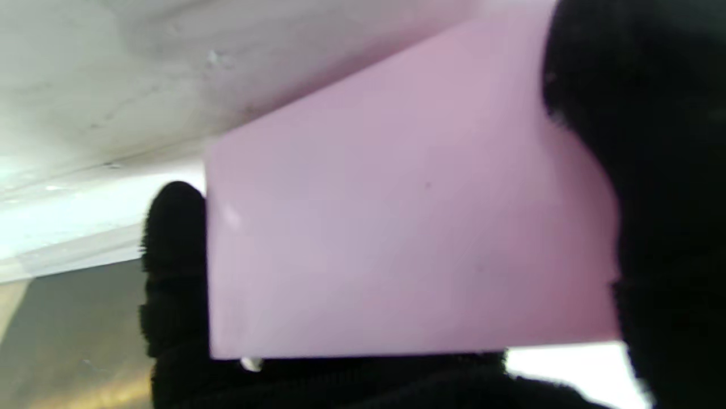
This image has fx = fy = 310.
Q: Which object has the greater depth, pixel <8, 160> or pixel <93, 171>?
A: pixel <93, 171>
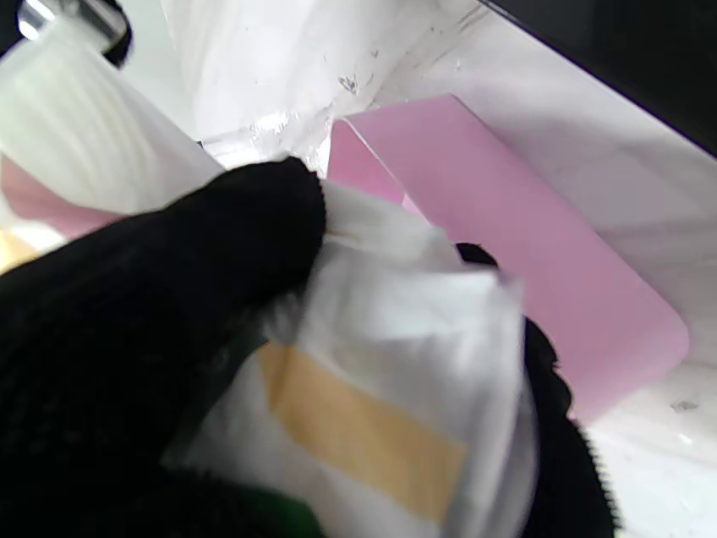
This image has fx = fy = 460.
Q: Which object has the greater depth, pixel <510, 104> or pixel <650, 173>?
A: pixel <510, 104>
